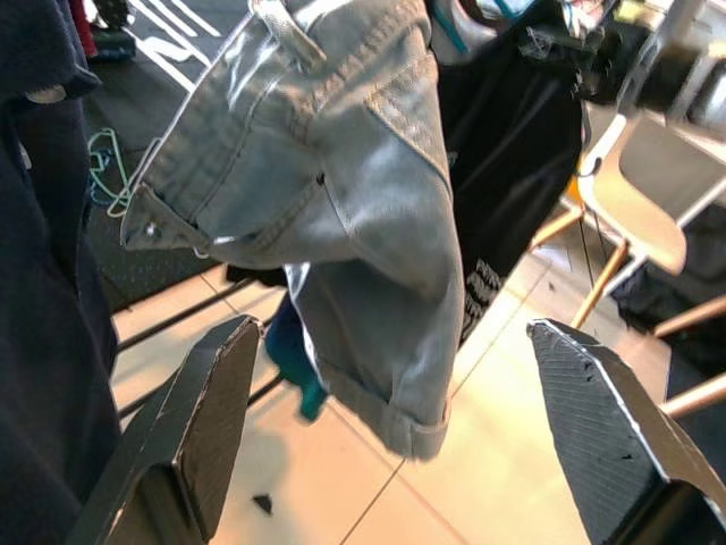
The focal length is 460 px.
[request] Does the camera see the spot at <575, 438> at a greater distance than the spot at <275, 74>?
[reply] no
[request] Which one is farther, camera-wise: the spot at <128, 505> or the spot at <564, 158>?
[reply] spot at <564, 158>
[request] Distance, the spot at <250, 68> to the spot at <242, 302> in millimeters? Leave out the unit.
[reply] 876
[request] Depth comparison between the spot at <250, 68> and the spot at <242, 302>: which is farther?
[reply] spot at <242, 302>
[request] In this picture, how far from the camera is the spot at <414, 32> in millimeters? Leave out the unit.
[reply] 235
